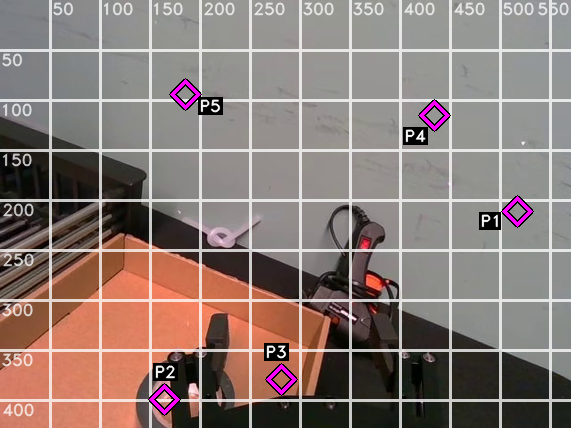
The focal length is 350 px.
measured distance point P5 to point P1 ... 33 cm
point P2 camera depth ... 23 cm
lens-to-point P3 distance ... 27 cm
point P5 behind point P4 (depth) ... 7 cm
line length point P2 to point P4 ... 30 cm
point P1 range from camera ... 30 cm
